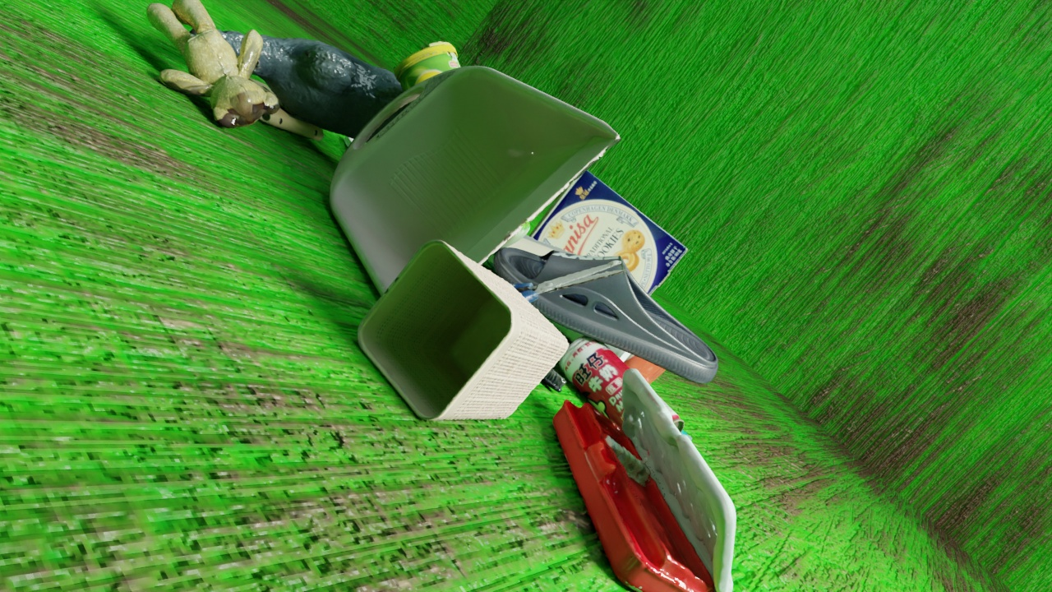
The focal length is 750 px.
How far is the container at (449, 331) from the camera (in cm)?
52.0
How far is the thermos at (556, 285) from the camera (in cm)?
95.4
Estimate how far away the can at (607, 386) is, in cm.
75.5
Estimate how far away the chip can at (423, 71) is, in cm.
80.6
